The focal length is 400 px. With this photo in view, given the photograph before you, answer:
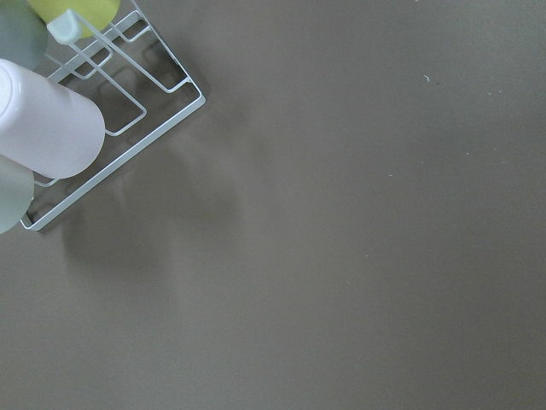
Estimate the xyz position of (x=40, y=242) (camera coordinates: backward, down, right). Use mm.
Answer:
(-418, 37, -246)

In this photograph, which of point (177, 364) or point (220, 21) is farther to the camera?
point (220, 21)

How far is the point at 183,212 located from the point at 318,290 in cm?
15.6

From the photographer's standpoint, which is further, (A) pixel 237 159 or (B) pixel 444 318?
(A) pixel 237 159

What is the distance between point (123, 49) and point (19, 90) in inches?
8.07

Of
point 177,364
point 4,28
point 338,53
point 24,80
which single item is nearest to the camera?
point 24,80

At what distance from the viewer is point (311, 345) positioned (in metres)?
0.367

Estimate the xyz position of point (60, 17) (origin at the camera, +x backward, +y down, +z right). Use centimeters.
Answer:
(-26.9, -12.9, -14.5)

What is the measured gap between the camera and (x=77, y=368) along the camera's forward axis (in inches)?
15.39

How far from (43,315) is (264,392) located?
237 millimetres

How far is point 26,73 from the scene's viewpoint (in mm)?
271

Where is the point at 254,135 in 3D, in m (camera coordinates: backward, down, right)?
(-0.408, -0.074, -0.019)

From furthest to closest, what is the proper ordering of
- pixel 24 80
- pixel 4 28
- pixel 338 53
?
pixel 338 53 > pixel 4 28 > pixel 24 80

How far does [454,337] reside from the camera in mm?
353

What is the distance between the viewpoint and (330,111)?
402mm

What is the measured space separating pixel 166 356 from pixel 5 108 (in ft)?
0.830

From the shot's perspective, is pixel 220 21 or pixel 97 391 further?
pixel 220 21

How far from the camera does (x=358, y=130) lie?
39.5cm

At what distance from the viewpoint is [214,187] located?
0.404m

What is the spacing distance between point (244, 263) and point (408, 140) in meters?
0.200

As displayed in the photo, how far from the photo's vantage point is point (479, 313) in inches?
13.91

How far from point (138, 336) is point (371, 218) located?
25.4 centimetres

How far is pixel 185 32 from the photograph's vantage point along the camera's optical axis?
439 mm
